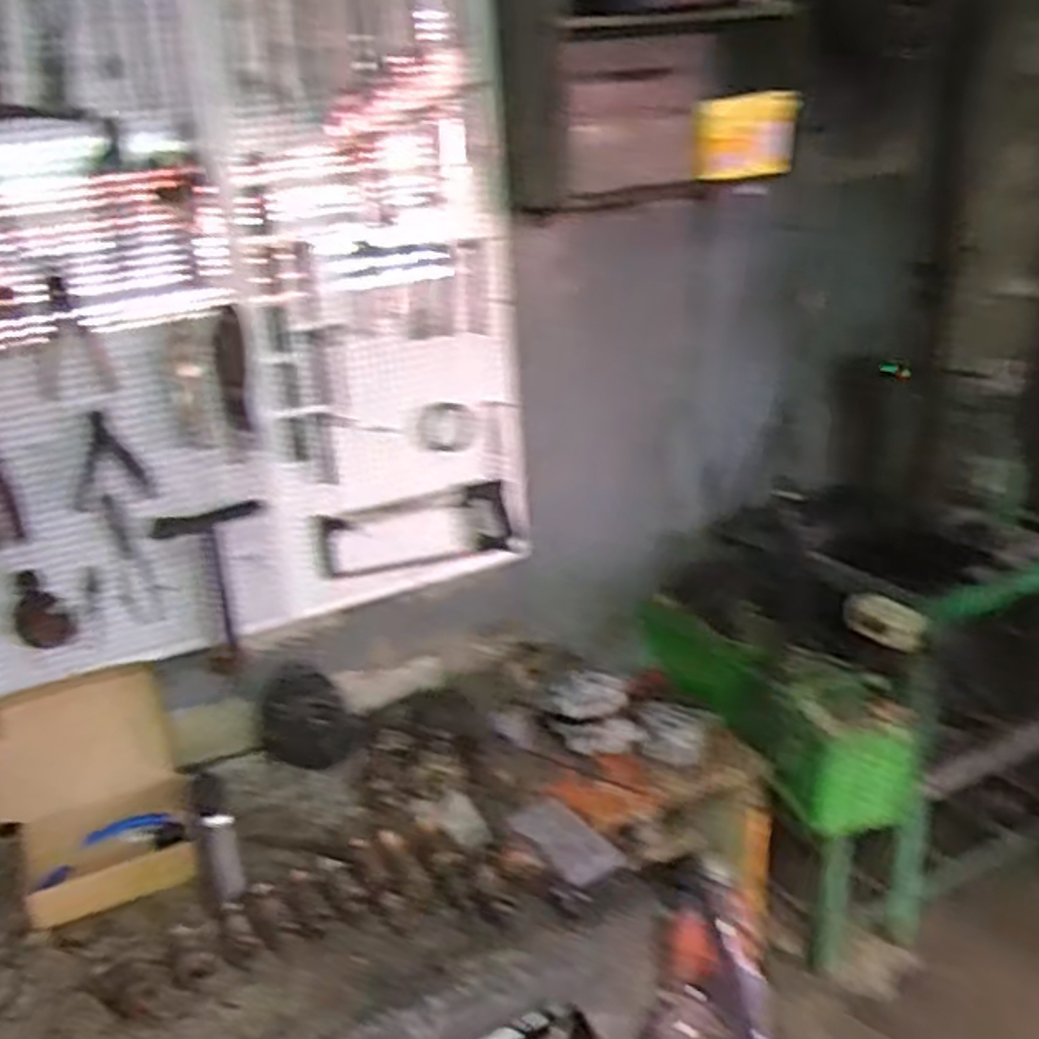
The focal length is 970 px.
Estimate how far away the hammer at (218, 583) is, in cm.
173.2
